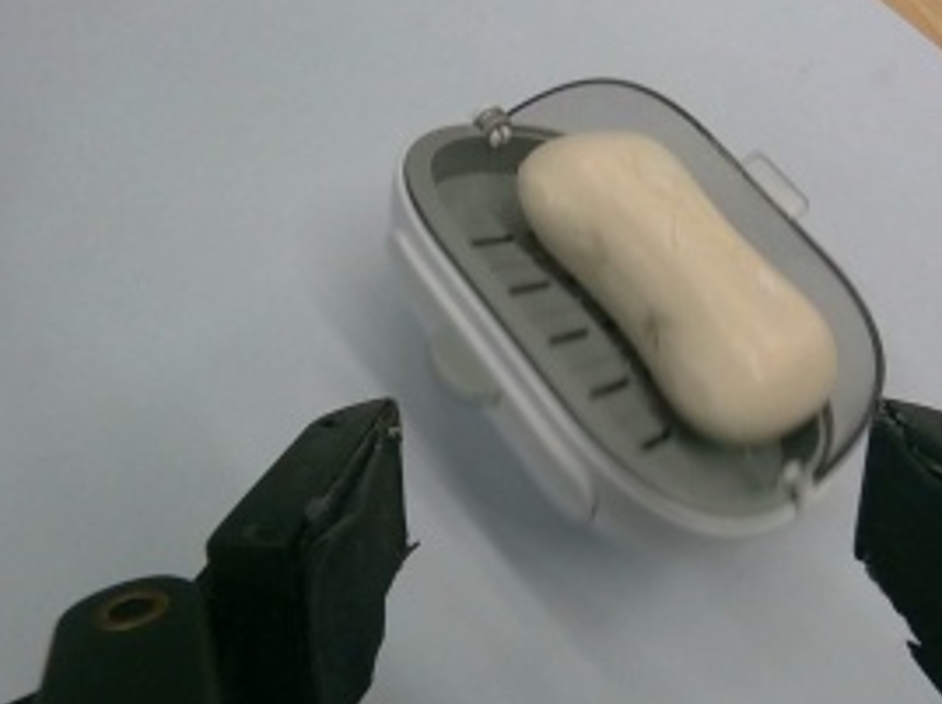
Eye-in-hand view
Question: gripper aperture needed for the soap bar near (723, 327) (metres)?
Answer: Measured across, the soap bar near (723, 327) comes to 0.033 metres.

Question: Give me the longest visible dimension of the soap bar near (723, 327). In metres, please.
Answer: Lengthwise, the soap bar near (723, 327) comes in at around 0.085 metres.

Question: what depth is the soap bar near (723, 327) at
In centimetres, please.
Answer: The distance between the lens and the soap bar near (723, 327) is 15.6 centimetres.

